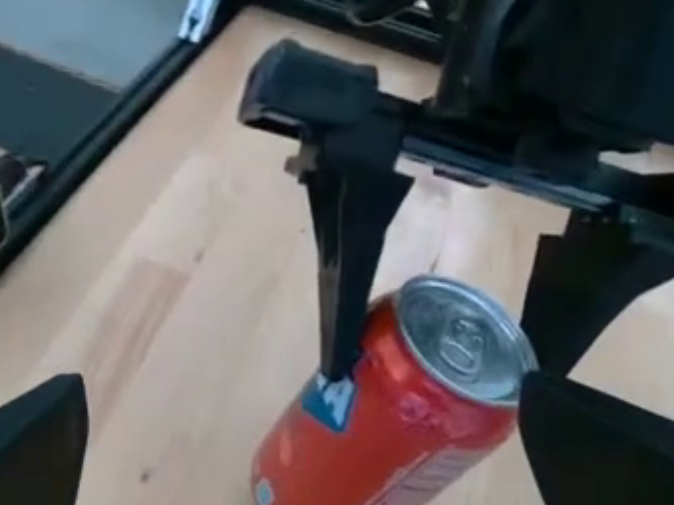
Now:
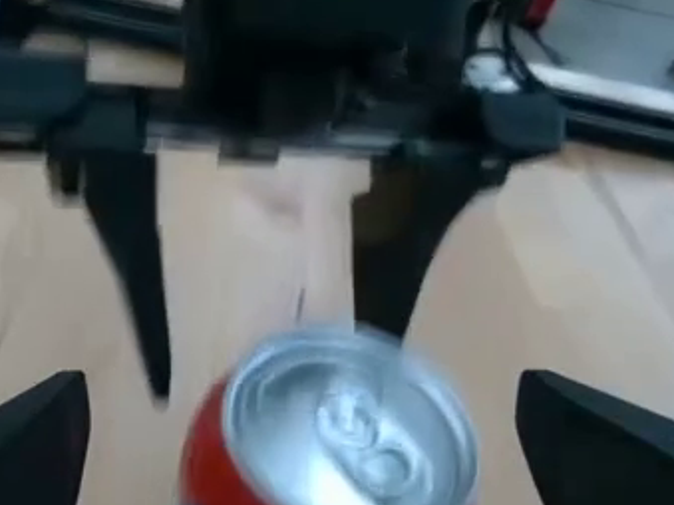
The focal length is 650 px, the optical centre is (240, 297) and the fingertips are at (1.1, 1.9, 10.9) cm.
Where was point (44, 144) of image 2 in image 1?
[303, 135]
